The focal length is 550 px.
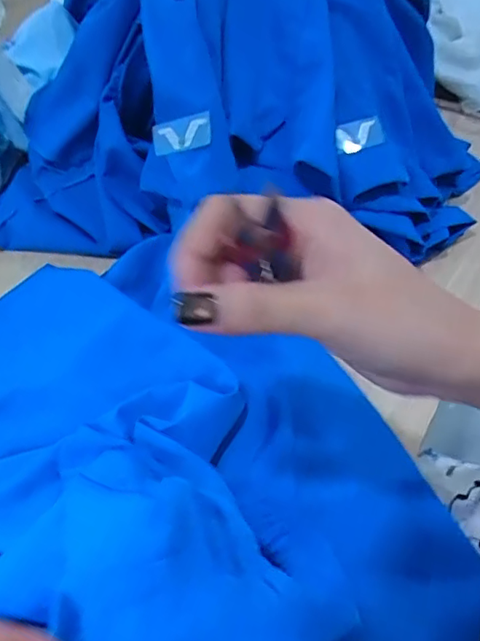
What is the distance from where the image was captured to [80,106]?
1.707 ft

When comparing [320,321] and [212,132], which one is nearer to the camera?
[320,321]

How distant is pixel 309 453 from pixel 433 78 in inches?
19.09

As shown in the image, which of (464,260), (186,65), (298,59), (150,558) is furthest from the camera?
(464,260)

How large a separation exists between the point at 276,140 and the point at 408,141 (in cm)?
12.4

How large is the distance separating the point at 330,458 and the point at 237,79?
0.305 m

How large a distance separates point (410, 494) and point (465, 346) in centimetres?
20.2

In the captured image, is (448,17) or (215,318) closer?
(215,318)

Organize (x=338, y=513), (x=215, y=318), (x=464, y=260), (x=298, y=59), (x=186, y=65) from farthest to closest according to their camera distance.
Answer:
1. (x=464, y=260)
2. (x=298, y=59)
3. (x=186, y=65)
4. (x=338, y=513)
5. (x=215, y=318)

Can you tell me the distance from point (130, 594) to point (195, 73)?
1.207 ft

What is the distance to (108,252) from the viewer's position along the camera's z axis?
53.9cm

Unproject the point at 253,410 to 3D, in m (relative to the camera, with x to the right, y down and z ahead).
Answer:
(0.010, 0.062, 0.389)

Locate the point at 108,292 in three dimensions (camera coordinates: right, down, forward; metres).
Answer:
(-0.104, -0.023, 0.442)

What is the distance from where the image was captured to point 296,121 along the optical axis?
18.22 inches

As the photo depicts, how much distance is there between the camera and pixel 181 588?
6.19 inches

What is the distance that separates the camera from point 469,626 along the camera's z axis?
34.4cm

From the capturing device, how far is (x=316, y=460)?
384mm

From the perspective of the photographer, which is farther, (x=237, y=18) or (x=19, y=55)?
(x=19, y=55)

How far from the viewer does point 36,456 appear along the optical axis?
39.2 cm

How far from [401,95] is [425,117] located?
33mm

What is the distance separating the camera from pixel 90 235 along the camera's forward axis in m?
0.541

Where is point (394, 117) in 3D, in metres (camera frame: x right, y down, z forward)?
(0.137, -0.181, 0.479)

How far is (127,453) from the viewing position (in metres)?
0.364
